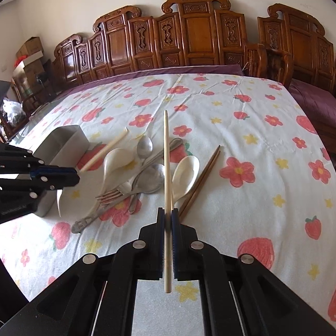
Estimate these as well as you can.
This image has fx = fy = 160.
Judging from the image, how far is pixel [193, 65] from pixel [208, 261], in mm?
1230
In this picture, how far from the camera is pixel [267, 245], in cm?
14.6
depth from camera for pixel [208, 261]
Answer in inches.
2.6
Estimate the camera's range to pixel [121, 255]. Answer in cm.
6.8
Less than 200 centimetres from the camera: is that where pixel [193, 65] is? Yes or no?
yes
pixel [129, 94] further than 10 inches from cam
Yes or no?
yes
